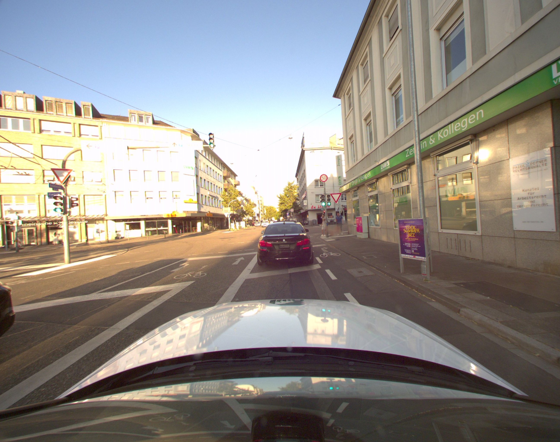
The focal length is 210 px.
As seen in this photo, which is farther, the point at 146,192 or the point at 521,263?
the point at 146,192

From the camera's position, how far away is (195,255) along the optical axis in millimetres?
9668

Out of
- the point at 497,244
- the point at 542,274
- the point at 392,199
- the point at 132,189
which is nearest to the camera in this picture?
the point at 542,274

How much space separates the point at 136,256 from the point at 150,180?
31514 millimetres

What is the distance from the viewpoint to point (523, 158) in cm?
437

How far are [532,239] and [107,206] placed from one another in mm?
38498

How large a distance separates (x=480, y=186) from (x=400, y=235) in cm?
260

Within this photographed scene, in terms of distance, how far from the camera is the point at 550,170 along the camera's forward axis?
3949mm

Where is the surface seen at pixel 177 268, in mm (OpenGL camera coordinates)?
(-3686, -1650, -7242)

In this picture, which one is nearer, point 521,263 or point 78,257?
point 521,263

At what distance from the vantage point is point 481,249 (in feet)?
17.8

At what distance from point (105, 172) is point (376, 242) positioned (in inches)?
1398

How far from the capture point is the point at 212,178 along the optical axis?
43.7 metres

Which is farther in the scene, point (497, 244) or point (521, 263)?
point (497, 244)

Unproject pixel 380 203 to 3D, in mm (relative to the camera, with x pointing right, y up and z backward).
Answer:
(5027, 829, -10868)

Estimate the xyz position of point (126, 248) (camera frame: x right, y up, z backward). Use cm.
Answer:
(-1148, -205, -1533)

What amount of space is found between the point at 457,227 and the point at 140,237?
1352 inches

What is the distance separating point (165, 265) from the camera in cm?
783

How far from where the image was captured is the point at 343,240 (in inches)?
485

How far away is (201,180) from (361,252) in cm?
3593

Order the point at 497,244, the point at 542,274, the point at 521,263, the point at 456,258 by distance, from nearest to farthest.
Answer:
1. the point at 542,274
2. the point at 521,263
3. the point at 497,244
4. the point at 456,258

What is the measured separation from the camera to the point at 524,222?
4386mm

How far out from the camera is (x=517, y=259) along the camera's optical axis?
15.0ft
